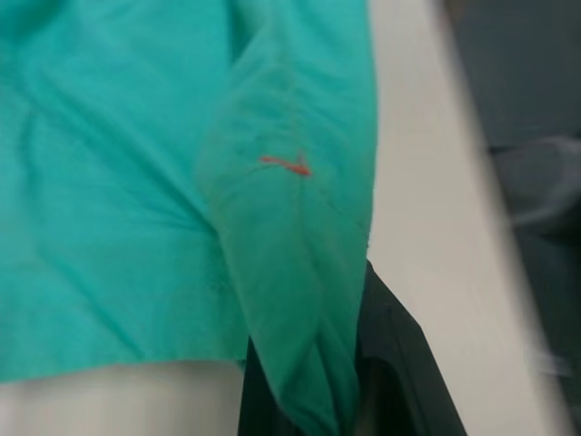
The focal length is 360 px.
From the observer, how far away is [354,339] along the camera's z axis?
6.4cm

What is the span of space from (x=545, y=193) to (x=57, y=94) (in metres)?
0.404

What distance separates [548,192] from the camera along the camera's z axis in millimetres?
344

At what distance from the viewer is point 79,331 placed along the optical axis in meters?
0.129

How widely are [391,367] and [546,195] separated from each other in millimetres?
372

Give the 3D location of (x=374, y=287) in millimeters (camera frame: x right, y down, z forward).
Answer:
(17, 13, 70)

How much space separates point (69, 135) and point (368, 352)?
0.162 metres

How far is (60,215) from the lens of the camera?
147 millimetres

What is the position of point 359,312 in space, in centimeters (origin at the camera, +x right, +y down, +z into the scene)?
(1.3, 1.7, 6.7)

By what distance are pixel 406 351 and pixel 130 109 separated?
152 millimetres

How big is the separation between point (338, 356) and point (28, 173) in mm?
160

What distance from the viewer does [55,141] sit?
6.29 inches

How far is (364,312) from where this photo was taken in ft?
0.219

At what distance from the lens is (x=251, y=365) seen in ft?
0.196

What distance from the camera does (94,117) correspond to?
6.24 inches

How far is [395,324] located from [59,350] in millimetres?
124

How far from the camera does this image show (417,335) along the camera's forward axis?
0.211 feet

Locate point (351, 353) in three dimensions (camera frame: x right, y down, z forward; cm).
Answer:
(1.1, 2.4, 6.3)
